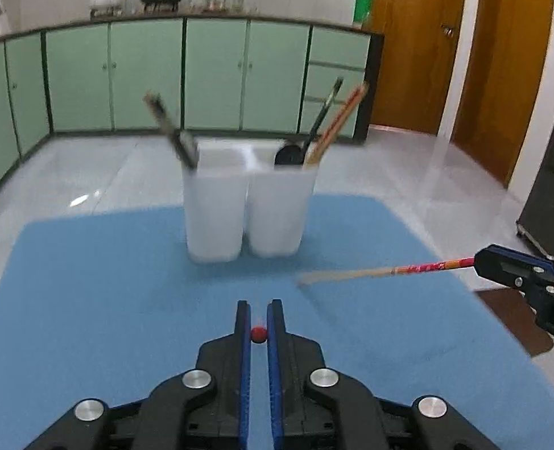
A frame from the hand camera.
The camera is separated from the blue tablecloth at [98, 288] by 35.1 centimeters.
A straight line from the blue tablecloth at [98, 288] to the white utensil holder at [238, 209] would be 18.4 centimeters long.
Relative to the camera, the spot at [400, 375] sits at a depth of 30.4 centimeters.
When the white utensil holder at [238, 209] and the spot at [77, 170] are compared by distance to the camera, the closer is the white utensil holder at [238, 209].
